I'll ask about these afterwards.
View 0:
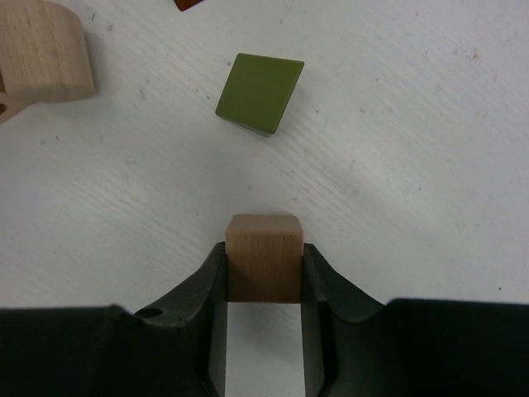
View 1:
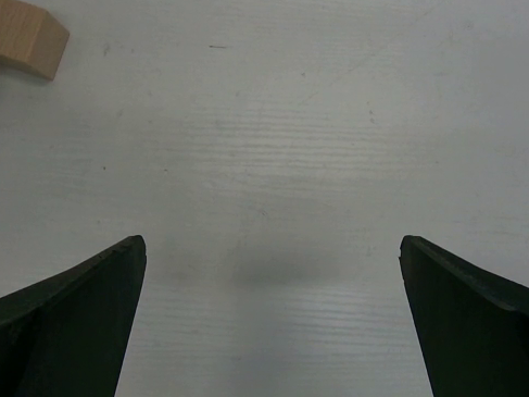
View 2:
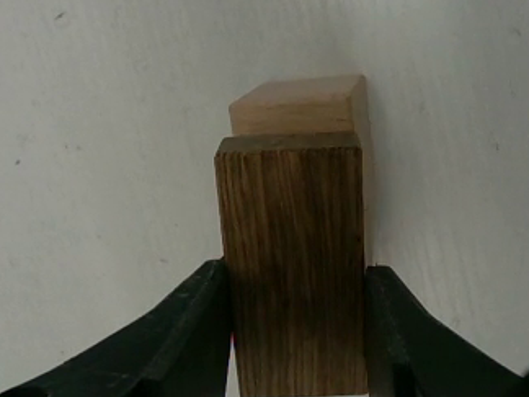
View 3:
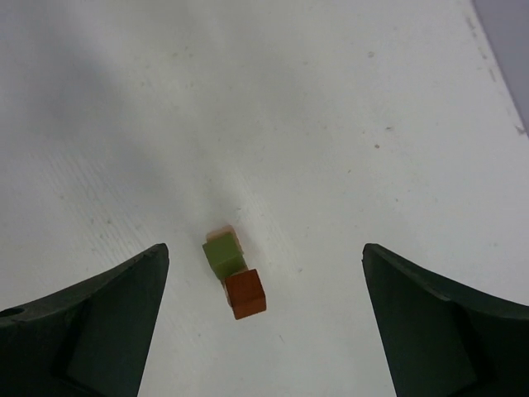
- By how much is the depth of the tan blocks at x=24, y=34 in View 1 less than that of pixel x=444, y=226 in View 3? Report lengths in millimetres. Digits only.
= 170
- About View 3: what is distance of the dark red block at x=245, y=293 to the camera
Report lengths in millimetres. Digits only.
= 267
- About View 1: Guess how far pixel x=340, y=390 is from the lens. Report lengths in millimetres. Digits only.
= 233
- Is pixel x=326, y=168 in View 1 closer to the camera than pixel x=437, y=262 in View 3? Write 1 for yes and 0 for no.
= 1
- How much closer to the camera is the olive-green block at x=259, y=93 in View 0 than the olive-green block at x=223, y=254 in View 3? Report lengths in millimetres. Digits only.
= 158
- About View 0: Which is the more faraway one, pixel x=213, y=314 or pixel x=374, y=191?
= pixel x=374, y=191
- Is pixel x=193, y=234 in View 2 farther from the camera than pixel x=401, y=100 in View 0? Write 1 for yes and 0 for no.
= 1
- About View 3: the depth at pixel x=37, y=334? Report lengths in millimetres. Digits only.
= 63
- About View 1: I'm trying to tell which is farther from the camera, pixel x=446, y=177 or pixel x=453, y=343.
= pixel x=446, y=177
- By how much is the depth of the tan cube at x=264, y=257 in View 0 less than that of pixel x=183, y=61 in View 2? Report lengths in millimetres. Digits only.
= 53
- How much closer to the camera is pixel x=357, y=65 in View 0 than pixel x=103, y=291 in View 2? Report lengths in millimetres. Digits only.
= 72
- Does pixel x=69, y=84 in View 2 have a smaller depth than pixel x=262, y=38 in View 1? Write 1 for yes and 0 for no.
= 1
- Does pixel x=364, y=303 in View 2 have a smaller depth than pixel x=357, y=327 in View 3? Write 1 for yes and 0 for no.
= 1
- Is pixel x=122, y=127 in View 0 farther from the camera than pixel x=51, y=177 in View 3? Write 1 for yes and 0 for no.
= 0
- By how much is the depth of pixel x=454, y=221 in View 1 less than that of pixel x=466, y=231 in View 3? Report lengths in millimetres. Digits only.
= 153
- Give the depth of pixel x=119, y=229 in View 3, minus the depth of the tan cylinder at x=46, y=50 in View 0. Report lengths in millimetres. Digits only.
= 203
